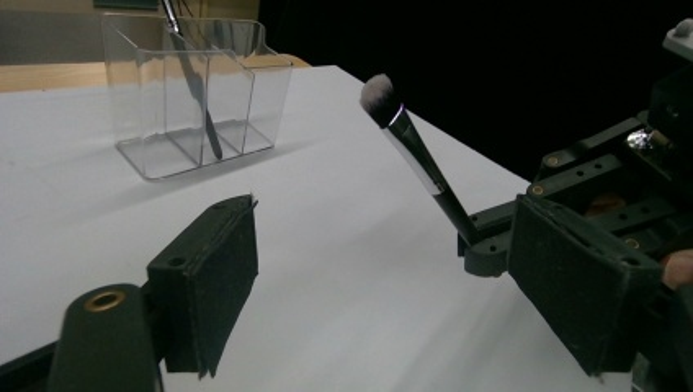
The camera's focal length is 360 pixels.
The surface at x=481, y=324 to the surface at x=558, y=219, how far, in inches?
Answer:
roughly 7.9 in
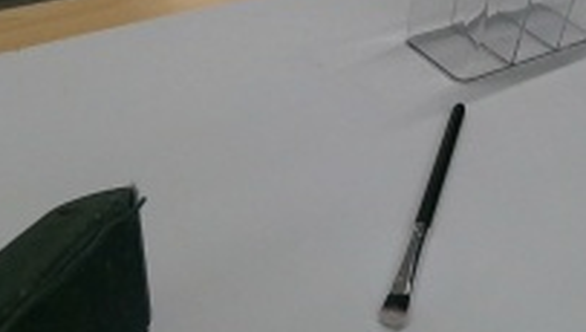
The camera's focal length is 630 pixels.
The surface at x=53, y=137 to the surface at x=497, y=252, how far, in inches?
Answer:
roughly 8.8 in
